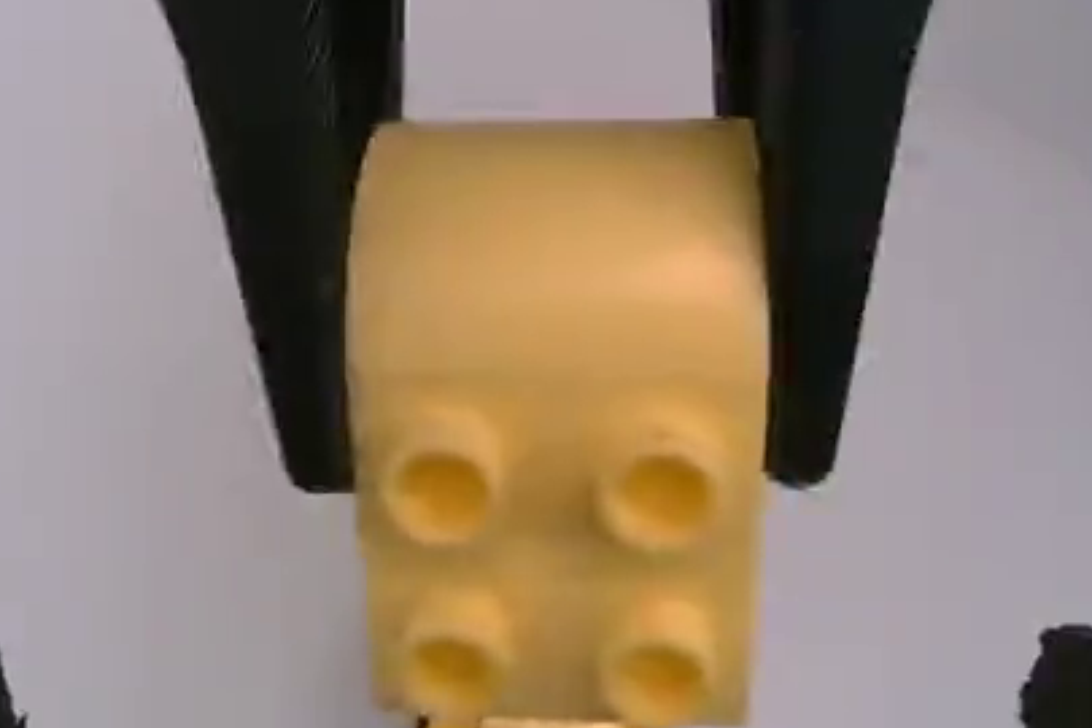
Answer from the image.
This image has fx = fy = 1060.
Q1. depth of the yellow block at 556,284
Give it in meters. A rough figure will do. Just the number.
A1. 0.08

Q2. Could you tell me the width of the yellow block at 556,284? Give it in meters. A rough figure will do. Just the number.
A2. 0.03

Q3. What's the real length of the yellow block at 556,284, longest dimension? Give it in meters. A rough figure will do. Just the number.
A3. 0.05

